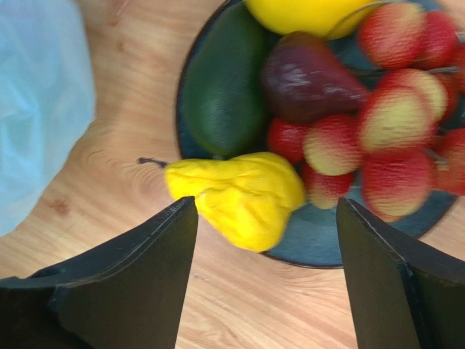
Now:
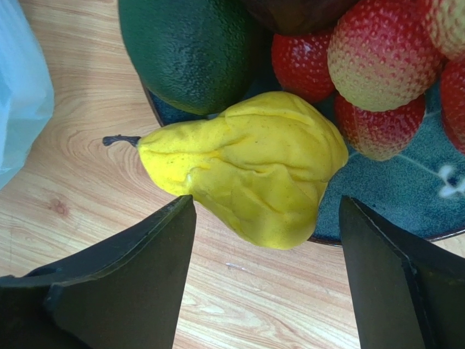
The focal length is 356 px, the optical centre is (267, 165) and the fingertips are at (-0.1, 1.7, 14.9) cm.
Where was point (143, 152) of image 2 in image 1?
[169, 173]
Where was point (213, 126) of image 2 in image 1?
[229, 165]
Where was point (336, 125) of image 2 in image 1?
[302, 180]
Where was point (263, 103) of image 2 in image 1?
[264, 157]
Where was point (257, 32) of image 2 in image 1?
[266, 115]
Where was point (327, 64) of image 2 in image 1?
[303, 143]
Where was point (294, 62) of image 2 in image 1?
[283, 138]
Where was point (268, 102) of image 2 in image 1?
[267, 157]
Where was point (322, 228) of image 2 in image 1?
[277, 249]
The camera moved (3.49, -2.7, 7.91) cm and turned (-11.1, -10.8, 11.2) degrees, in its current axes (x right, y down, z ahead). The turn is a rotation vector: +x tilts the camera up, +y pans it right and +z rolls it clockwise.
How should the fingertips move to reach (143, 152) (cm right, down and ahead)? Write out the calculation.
Same point in image 1: (169, 173)
Lens distortion: small
With the camera's turn undone = (169, 173) rotated by (11.1, 10.8, -11.2) degrees = (234, 117)
Parallax in x = 234 - 143 = 91 px
Pixels from centre = 234 - 267 = -33 px
Depth = (focal length · move right - pixels from centre · move ahead) / parallax = (356 · 3.49 - (-33) · 7.91) / 91 = (1242.44 - (-261.03)) / 91 = 1503.47 / 91 = 16.5 cm
Right of the camera = (x - centre x) · depth / focal length = (143 - 267) · 16.5 / 356 = -5.7 cm
Down from the camera = (y - centre y) · depth / focal length = (152 - 165) · 16.5 / 356 = -0.6 cm
Offset = (right, down, depth) - fingertips = (-5.7, -0.6, 16.5) - (-0.1, 1.7, 14.9) = (-5.6, -2.3, 1.6) cm
Would closing now pinch that exact spot? no
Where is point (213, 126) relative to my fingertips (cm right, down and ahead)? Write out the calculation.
Same point in image 1: (229, 165)
Lens distortion: small
With the camera's turn undone = (229, 165) rotated by (11.1, 10.8, -11.2) degrees = (290, 96)
Parallax in x = 290 - 213 = 77 px
Pixels from centre = 290 - 267 = 23 px
Depth = (focal length · move right - pixels from centre · move ahead) / parallax = (356 · 3.49 - 23 · 7.91) / 77 = (1242.44 - 181.93) / 77 = 1060.51 / 77 = 13.8 cm
Right of the camera = (x - centre x) · depth / focal length = (213 - 267) · 13.8 / 356 = -2.1 cm
Down from the camera = (y - centre y) · depth / focal length = (126 - 165) · 13.8 / 356 = -1.5 cm
Offset = (right, down, depth) - fingertips = (-2.1, -1.5, 13.8) - (-0.1, 1.7, 14.9) = (-2.0, -3.2, -1.1) cm
Would closing now pinch that exact spot? no
